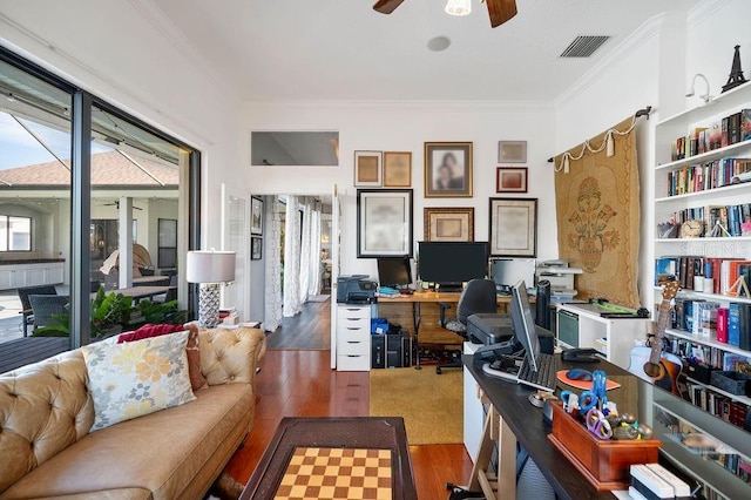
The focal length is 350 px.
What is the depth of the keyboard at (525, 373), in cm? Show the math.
Edges: (482, 365), (557, 380)
Real size across the line of sight ~ 32.1 cm
Size in the image = sqrt((557 - 482)**2 + (380 - 365)**2) = 76 px
Depth = focal length * real size / size in the image = 350 * 32.1 / 76 = 147.8 cm
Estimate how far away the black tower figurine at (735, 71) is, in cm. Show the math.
Edges: (737, 44), (723, 92)
Real size across the line of sight ~ 31.9 cm
Size in the image = sqrt((737 - 723)**2 + (92 - 44)**2) = 50 px
Depth = focal length * real size / size in the image = 350 * 31.9 / 50 = 223.3 cm
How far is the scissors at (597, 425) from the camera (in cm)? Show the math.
Edges: (590, 409), (609, 439)
Real size across the line of sight ~ 8.7 cm
Size in the image = sqrt((609 - 590)**2 + (439 - 409)**2) = 36 px
Depth = focal length * real size / size in the image = 350 * 8.7 / 36 = 84.6 cm
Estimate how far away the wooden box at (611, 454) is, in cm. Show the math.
Edges: (551, 420), (658, 460)
Real size across the line of sight ~ 26.9 cm
Size in the image = sqrt((658 - 551)**2 + (460 - 420)**2) = 114 px
Depth = focal length * real size / size in the image = 350 * 26.9 / 114 = 82.6 cm
